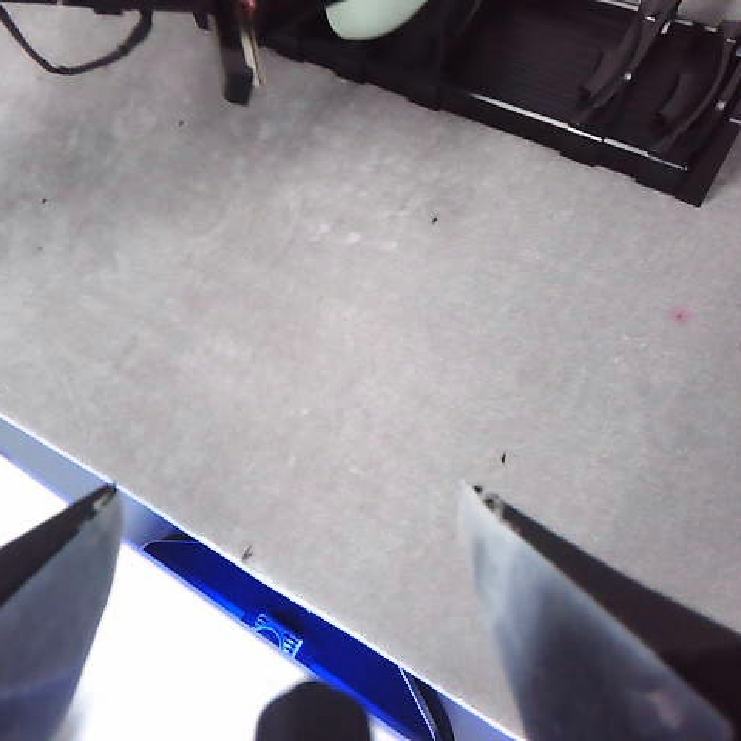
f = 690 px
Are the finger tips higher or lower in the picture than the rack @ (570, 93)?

lower

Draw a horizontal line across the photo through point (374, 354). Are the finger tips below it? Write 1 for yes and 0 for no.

1

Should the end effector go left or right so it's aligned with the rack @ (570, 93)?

right

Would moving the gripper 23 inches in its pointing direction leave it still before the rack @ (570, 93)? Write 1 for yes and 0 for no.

0

